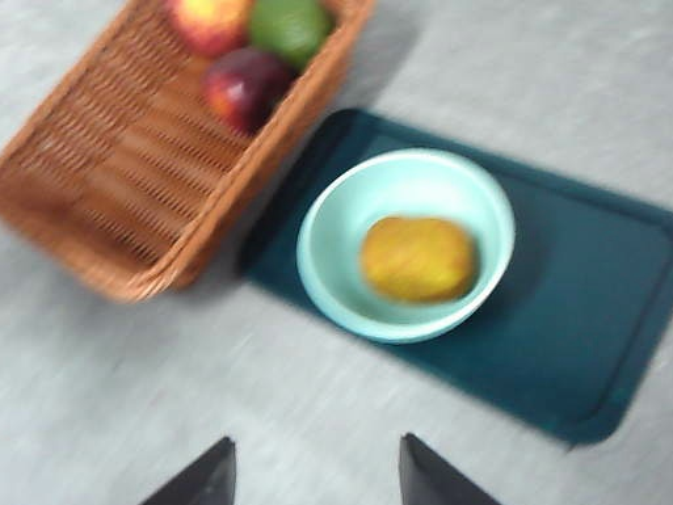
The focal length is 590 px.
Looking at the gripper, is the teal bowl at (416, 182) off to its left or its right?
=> right
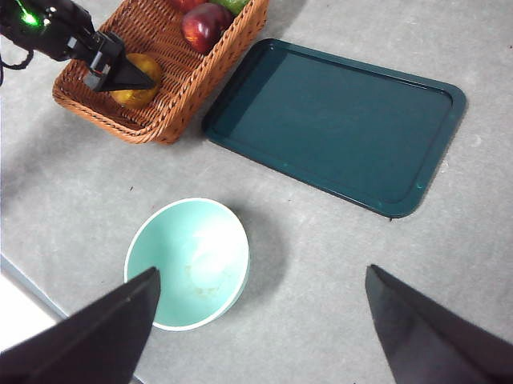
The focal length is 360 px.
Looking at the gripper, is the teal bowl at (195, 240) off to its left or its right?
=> left
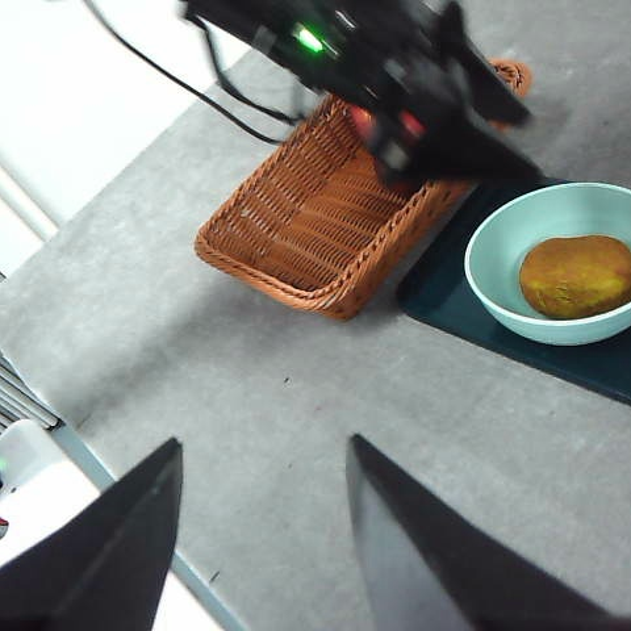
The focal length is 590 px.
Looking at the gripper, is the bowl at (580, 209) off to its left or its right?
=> right
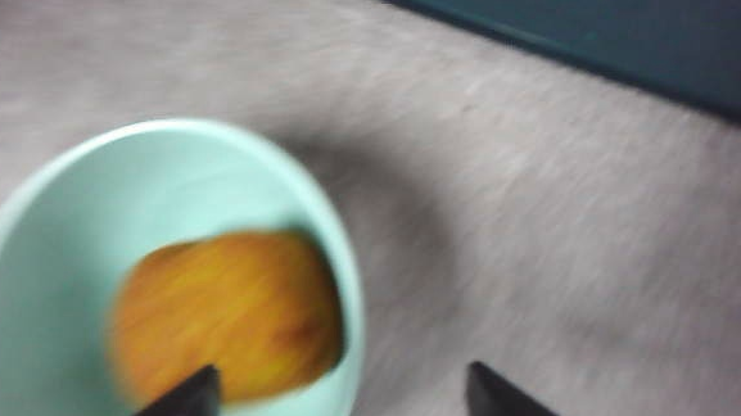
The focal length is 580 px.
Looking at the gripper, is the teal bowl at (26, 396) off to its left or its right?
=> left
